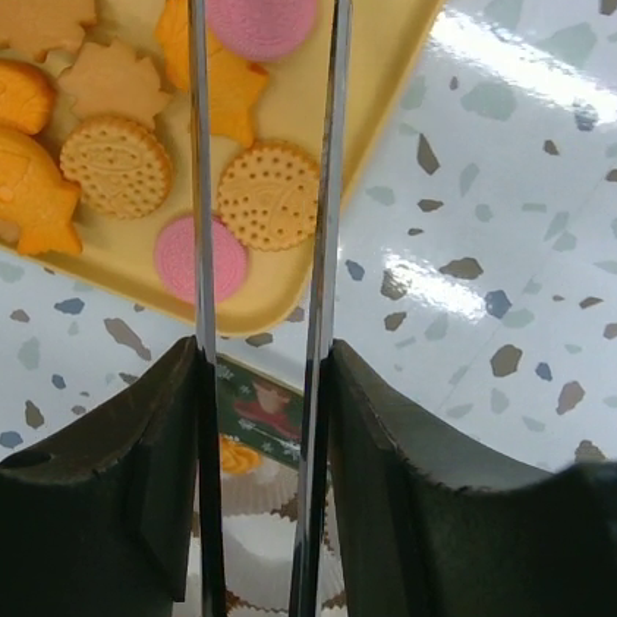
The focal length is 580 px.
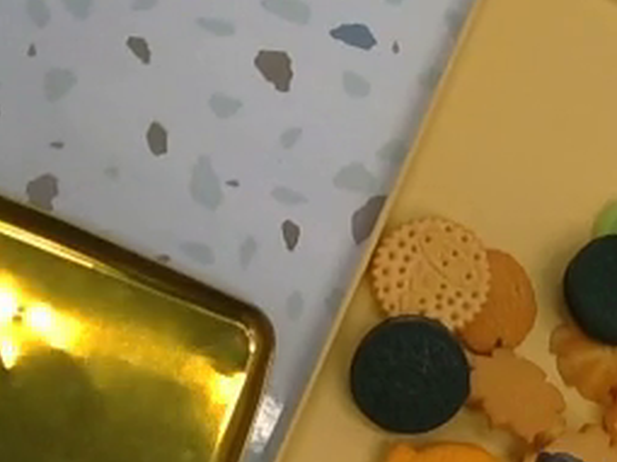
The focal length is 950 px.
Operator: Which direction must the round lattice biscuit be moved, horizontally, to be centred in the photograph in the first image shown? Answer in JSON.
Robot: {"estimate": "right"}
